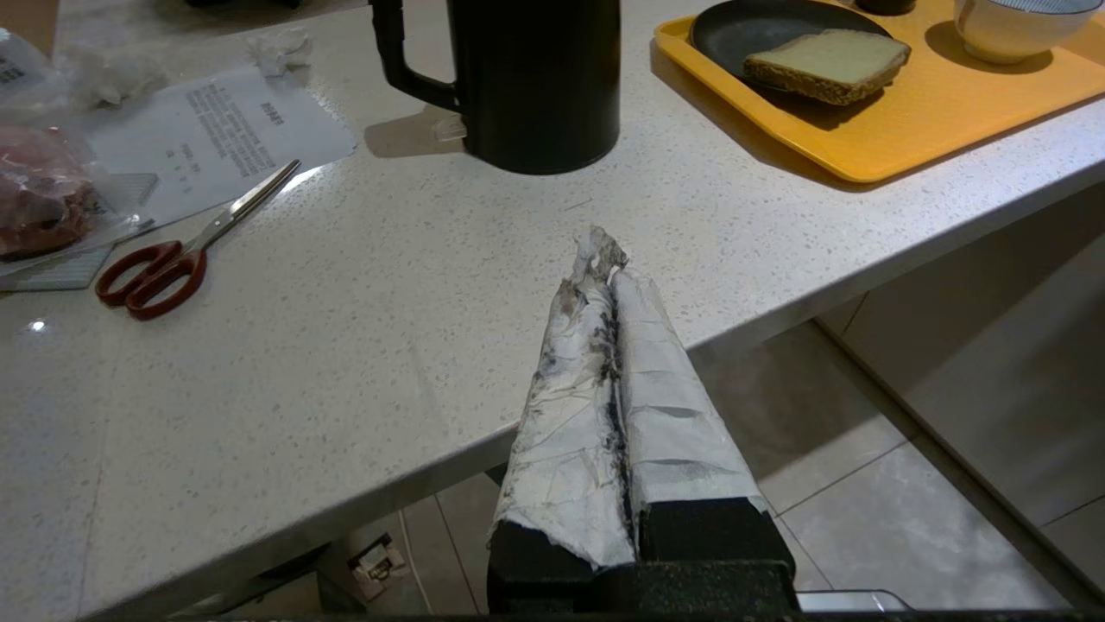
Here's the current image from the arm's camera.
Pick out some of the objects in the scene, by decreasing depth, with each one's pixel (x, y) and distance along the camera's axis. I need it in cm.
crumpled tissue: [274, 53]; 55.8 cm
yellow tray: [944, 100]; 51.3 cm
crumpled tissue: [94, 78]; 51.2 cm
white paper sheet: [207, 142]; 48.6 cm
bread slice: [833, 66]; 48.5 cm
black pitcher: [535, 90]; 40.7 cm
red-handled scissors: [167, 262]; 39.4 cm
clear plastic meat bag: [46, 188]; 39.0 cm

